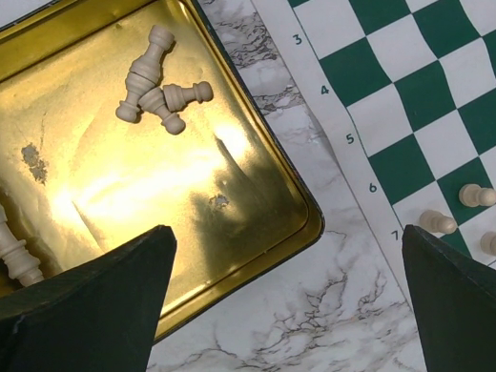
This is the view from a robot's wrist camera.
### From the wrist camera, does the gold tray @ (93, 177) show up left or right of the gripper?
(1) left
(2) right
(1) left

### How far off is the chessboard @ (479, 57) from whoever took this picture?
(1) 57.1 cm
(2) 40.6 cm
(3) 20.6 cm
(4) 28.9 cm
(4) 28.9 cm

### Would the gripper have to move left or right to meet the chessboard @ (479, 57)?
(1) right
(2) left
(1) right

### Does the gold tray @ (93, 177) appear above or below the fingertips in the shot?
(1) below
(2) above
(2) above

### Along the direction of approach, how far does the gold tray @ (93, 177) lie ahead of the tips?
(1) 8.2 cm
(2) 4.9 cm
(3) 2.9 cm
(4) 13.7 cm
(1) 8.2 cm

